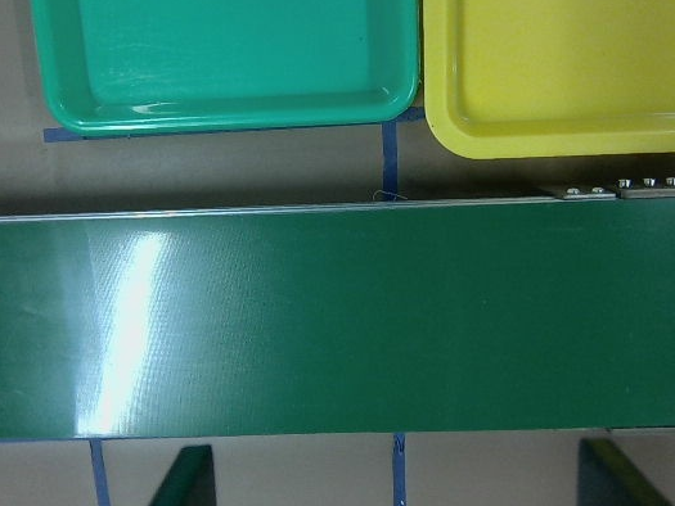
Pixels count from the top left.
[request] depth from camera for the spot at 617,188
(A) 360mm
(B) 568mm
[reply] A
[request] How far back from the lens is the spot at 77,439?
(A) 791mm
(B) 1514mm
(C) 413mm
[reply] C
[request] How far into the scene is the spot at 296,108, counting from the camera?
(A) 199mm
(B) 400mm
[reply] B
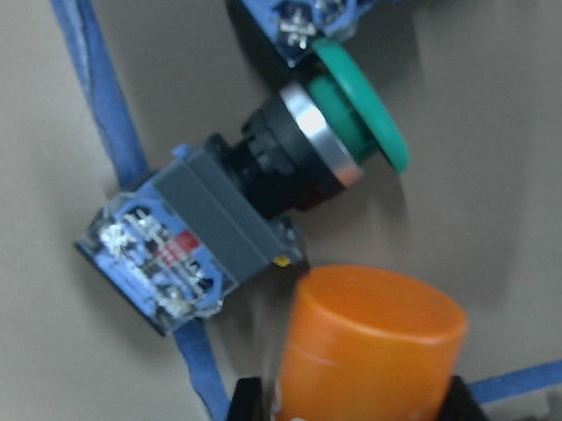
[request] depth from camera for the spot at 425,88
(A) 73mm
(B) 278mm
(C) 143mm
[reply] C
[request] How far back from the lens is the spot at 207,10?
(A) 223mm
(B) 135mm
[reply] B
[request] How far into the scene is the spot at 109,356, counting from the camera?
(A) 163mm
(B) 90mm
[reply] A
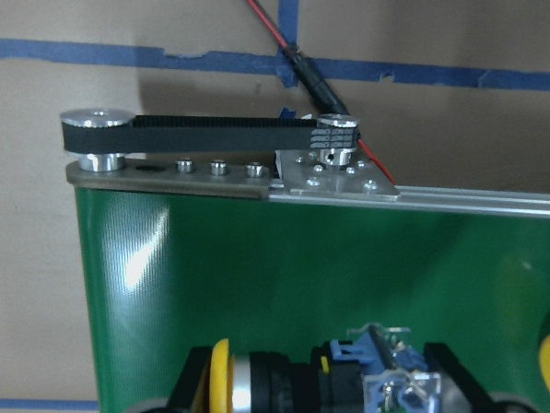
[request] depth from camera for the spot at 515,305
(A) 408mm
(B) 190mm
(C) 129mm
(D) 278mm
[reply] B
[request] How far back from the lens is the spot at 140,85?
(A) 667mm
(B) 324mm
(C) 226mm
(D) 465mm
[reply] C
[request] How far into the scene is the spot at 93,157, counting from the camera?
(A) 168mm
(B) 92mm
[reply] A
